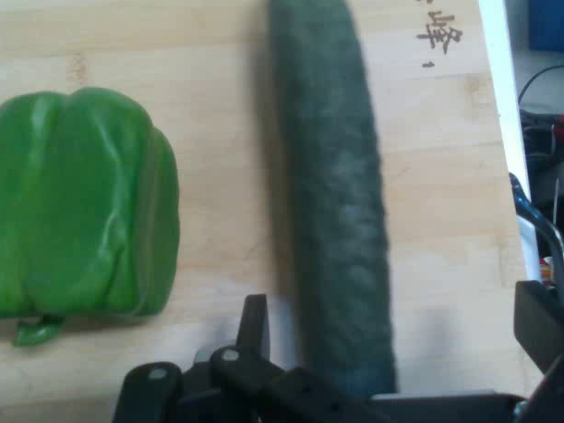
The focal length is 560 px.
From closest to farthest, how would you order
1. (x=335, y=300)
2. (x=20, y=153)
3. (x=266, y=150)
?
(x=20, y=153) → (x=335, y=300) → (x=266, y=150)

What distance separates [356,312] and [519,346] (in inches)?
2.89

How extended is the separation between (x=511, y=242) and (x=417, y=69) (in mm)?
87

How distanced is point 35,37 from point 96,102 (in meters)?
0.087

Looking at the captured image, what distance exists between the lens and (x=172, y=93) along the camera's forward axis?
0.249 metres

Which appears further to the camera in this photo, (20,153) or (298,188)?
(298,188)

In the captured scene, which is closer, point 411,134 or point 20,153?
point 20,153

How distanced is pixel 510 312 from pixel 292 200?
4.09 inches

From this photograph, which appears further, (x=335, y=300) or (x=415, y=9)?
(x=415, y=9)

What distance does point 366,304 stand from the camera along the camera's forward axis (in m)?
0.221

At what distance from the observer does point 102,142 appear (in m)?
0.183

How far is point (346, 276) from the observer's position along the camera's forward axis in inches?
8.71

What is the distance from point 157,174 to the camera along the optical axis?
0.673 feet

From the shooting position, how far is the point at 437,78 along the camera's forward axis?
25.4cm

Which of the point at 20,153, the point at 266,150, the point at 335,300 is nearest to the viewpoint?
the point at 20,153

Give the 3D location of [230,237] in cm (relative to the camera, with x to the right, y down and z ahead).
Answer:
(-2.2, 1.1, 23.9)

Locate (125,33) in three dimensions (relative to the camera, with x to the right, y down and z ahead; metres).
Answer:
(-0.070, -0.080, 0.252)

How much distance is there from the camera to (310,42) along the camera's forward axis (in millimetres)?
235

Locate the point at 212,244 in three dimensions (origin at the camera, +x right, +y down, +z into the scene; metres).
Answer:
(-0.030, 0.014, 0.239)

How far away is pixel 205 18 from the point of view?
10.01 inches

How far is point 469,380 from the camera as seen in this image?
23.2 cm

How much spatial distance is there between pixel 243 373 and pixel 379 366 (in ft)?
0.364

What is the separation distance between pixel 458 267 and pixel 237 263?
95mm
